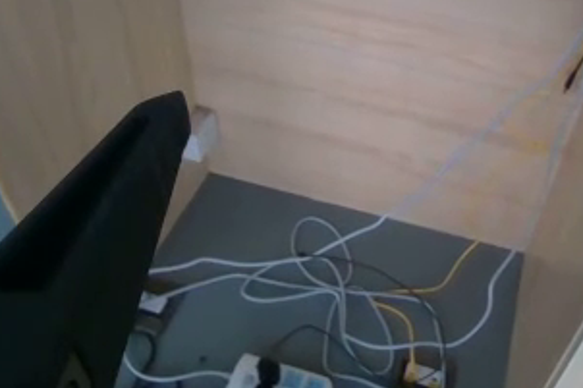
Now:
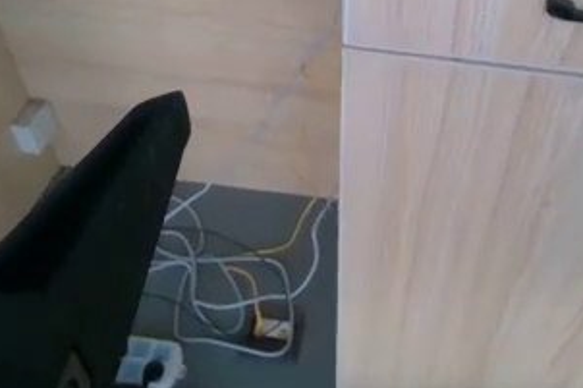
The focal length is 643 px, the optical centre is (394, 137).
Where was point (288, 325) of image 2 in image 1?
[440, 375]
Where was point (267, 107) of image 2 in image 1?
[439, 143]
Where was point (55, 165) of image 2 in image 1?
[205, 173]
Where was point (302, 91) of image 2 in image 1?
[481, 133]
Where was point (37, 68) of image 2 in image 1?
[210, 78]
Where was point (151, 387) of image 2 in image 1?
out of view
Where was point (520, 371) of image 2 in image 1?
out of view
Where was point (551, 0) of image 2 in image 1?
out of view
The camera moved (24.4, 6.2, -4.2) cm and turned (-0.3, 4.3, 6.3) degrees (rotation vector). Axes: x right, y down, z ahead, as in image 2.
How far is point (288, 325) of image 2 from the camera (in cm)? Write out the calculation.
In image 1: (440, 375)
Lens distortion: small
Corrected for the turn = (440, 375) rotated by (0.3, -4.3, -6.3) degrees = (417, 366)
Parallax in x = 417 - 288 = 129 px
Pixels from centre = 417 - 394 = 23 px
Depth = (focal length · move right - pixels from centre · move ahead) / parallax = (643 · 24.4 - 23 · (-4.2)) / 129 = (15689.2 - (-96.6)) / 129 = 15785.8 / 129 = 122.4 cm
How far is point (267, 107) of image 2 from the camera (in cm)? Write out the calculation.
In image 1: (439, 143)
Lens distortion: small
Corrected for the turn = (439, 143) rotated by (0.3, -4.3, -6.3) degrees = (391, 137)
Parallax in x = 391 - 267 = 124 px
Pixels from centre = 391 - 394 = -3 px
Depth = (focal length · move right - pixels from centre · move ahead) / parallax = (643 · 24.4 - (-3) · (-4.2)) / 124 = (15689.2 - 12.6) / 124 = 15676.6 / 124 = 126.4 cm
